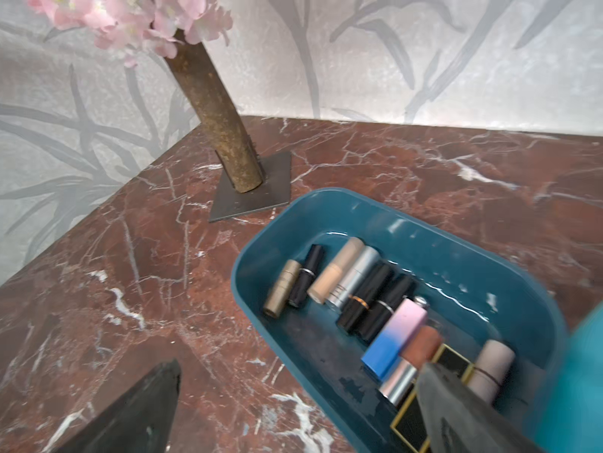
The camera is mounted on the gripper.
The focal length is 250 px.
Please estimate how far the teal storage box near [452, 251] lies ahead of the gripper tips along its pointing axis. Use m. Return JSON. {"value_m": 0.128}
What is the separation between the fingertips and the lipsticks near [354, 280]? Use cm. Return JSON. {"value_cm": 18.2}
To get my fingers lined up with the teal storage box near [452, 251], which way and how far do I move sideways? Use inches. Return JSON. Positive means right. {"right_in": 5.3}
